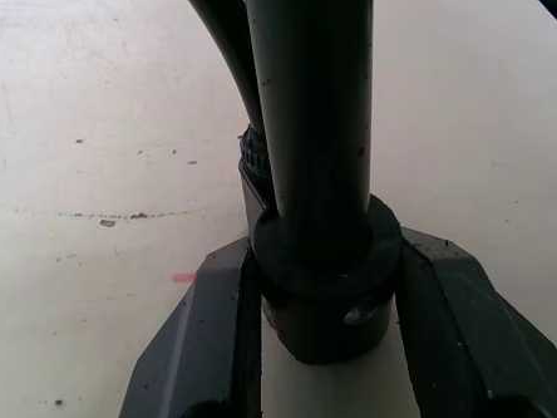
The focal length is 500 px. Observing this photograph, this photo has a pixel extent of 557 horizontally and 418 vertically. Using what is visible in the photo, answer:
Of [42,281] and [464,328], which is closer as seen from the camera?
[464,328]

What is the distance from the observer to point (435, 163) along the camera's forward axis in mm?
139

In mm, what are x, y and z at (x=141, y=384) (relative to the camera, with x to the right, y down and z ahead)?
(-18, 22, 63)

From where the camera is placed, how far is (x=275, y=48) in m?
0.06

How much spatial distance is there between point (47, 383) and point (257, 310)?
0.05 meters

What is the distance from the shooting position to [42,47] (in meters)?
0.20

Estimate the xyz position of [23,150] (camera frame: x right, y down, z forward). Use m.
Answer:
(-0.078, -0.018, 0.150)

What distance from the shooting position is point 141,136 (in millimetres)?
153

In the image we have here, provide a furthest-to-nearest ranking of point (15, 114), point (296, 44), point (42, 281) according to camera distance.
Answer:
1. point (15, 114)
2. point (42, 281)
3. point (296, 44)

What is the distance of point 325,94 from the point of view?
0.211 ft

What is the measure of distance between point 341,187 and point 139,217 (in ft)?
0.23

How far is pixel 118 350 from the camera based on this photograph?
10.4 cm

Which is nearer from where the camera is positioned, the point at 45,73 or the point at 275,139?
the point at 275,139

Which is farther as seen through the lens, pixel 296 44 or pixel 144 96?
pixel 144 96

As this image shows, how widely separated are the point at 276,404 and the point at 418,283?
37 millimetres

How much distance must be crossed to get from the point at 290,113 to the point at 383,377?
2.24 inches

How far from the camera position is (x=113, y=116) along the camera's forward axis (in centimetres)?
16.1

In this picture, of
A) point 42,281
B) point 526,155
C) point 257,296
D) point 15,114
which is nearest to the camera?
point 257,296

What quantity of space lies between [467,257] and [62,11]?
20.9 cm

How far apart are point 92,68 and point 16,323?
0.11 metres

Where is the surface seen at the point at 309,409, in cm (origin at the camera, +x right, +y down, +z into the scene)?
(0.6, 3.7, 9.2)

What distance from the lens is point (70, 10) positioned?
0.21 metres

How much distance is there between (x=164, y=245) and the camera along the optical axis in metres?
0.12
